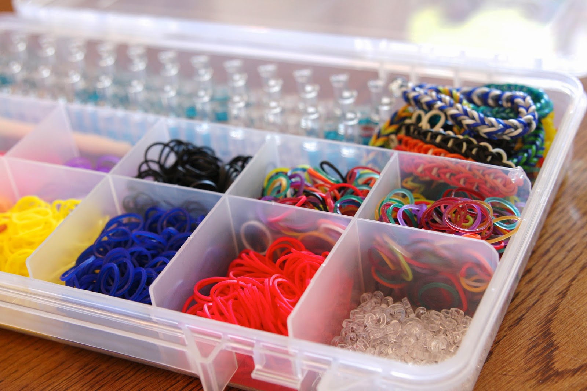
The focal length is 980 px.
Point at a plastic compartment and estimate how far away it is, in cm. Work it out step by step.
Position in the image: (361, 279)
Edges: (291, 314), (481, 241)
Size in the image = √((481 - 291)² + (314 - 241)²) = 204 px
Real size ≈ 6.2 cm
Distance = focal length · real size / size in the image = 980 · 6.2 / 204 = 29.8 cm
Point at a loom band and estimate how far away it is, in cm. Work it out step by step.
Position in the image: (460, 223)
Edges: (443, 215), (492, 225)
Size in the image = √((492 - 443)² + (225 - 215)²) = 50 px
Real size ≈ 1.6 cm
Distance = focal length · real size / size in the image = 980 · 1.6 / 50 = 31.4 cm
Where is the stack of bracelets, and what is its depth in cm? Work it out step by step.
Position in the image: (473, 123)
Edges: (385, 123), (554, 128)
Size in the image = √((554 - 385)² + (128 - 123)²) = 169 px
Real size ≈ 5.9 cm
Distance = focal length · real size / size in the image = 980 · 5.9 / 169 = 34.2 cm
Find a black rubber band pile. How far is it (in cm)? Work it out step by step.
Position in the image: (190, 166)
Edges: (142, 161), (240, 171)
Size in the image = √((240 - 142)² + (171 - 161)²) = 99 px
Real size ≈ 3.6 cm
Distance = focal length · real size / size in the image = 980 · 3.6 / 99 = 35.6 cm
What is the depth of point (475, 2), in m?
0.423
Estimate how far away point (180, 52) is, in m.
0.415
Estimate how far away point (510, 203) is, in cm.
31.2
